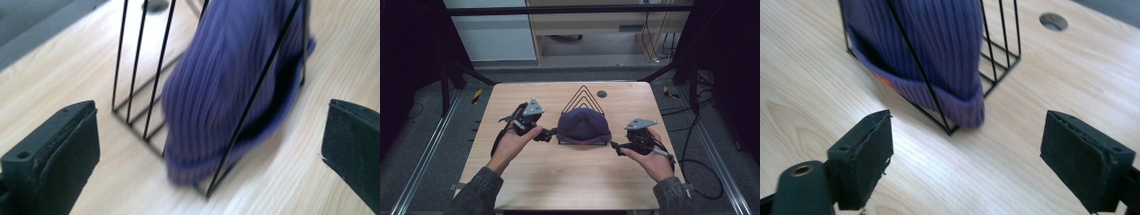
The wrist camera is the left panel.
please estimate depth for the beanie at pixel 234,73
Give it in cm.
19.1 cm
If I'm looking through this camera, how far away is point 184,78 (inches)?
7.5 in
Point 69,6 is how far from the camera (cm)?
144.2 cm
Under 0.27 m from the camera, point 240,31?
yes
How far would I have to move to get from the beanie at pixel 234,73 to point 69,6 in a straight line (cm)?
155.3 cm
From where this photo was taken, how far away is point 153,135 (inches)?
11.9 in
